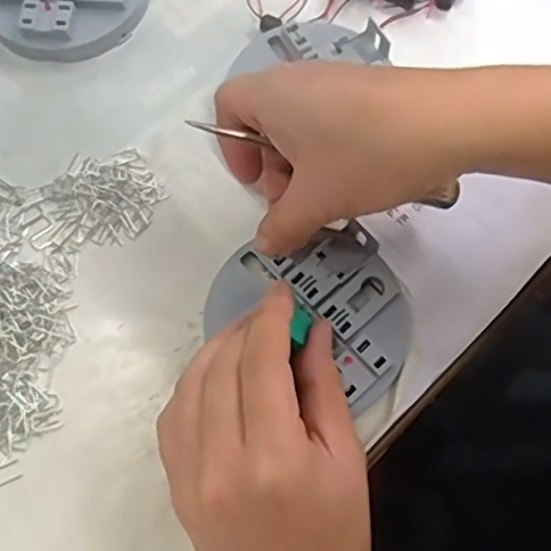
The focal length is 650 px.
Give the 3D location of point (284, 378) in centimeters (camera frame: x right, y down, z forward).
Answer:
(0.4, 4.2, 27.1)

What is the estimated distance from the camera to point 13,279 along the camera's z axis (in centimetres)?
35.6

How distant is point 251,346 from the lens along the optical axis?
0.280 metres

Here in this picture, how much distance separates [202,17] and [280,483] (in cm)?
29.0

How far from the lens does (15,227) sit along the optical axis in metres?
0.370

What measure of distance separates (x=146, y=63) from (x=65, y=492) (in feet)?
0.804

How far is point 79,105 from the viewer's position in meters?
0.392

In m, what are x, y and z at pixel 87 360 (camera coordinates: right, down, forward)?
(-0.098, 0.044, 0.349)

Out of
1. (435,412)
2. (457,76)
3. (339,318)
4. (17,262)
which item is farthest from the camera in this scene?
(435,412)

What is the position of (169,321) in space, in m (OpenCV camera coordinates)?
(-0.056, 0.024, 0.353)

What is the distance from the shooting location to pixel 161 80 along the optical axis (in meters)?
0.395

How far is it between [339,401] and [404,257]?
0.098 m

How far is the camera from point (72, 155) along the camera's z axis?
0.383 meters

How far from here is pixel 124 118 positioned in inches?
15.32

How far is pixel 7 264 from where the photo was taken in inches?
14.15

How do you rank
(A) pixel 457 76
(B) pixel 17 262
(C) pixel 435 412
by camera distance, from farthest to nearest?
1. (C) pixel 435 412
2. (B) pixel 17 262
3. (A) pixel 457 76

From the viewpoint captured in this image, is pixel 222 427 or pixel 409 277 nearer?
pixel 222 427

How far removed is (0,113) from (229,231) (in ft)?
0.524

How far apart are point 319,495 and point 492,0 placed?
0.321 metres

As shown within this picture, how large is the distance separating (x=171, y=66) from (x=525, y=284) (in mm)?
242

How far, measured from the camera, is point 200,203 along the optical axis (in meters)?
0.372

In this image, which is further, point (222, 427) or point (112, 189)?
point (112, 189)
